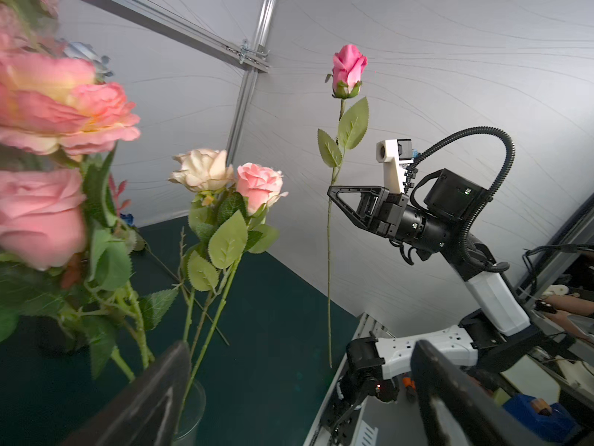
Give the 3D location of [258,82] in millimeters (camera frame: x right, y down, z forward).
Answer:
(-145, -490, 918)

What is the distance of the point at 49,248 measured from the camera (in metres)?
0.149

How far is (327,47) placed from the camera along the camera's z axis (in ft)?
2.504

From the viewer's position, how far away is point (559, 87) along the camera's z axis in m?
0.527

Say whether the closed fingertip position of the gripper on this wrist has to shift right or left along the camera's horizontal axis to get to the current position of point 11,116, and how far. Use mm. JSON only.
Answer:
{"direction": "left", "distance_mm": 144}

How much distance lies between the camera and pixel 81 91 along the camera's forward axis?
5.48 inches

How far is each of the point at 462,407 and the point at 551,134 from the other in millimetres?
747

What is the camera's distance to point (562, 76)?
1.708ft

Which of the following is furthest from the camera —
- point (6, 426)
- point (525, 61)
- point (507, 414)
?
point (525, 61)

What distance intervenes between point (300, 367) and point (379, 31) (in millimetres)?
861

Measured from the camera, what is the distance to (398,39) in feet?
2.175

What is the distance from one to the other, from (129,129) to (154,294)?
0.435 ft

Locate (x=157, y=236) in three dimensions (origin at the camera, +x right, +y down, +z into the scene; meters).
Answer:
(-0.451, 0.039, 0.813)

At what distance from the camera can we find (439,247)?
0.395 meters

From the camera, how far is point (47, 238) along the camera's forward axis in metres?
0.145

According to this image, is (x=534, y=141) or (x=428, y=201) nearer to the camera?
(x=428, y=201)

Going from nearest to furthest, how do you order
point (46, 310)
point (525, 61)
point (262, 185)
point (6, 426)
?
point (46, 310) < point (262, 185) < point (6, 426) < point (525, 61)

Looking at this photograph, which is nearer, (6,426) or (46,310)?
(46,310)

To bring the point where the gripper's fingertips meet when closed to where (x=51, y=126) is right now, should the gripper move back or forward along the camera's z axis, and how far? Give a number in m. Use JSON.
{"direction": "forward", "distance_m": 0.035}

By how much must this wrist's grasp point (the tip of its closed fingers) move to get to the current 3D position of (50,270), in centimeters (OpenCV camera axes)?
(-15.6, -2.0, 6.4)

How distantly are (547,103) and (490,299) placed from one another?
459 millimetres

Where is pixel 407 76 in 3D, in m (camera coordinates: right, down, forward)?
(0.301, -0.376, 0.668)

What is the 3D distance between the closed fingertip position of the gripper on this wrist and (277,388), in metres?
0.547

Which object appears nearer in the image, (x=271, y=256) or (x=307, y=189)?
(x=307, y=189)

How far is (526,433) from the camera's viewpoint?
6.2 cm

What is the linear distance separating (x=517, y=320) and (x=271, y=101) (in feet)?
2.869

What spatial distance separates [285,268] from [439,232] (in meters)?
0.611
